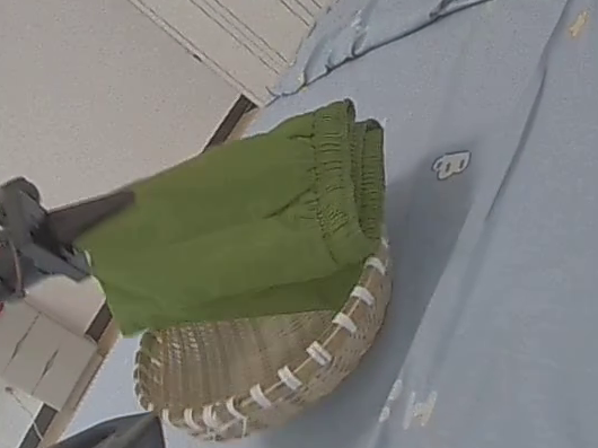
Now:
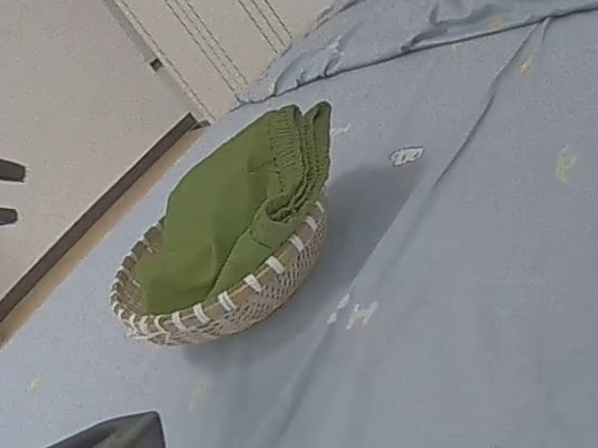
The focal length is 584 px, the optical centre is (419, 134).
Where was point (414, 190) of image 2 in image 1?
[466, 217]
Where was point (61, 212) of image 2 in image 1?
hidden
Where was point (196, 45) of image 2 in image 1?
[228, 34]
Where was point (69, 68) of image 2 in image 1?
[112, 79]
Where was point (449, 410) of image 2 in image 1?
out of view
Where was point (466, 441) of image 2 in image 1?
out of view
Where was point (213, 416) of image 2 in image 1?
out of view
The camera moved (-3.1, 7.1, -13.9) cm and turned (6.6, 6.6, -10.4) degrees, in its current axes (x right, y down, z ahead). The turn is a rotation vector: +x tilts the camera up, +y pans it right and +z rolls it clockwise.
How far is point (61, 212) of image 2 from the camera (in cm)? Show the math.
In image 1: hidden, so can't triangulate
Estimated depth ~ 301.1 cm
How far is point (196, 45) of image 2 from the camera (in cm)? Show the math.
In image 1: (228, 34)
Lens distortion: too large to triangulate
Estimated depth ~ 229.9 cm
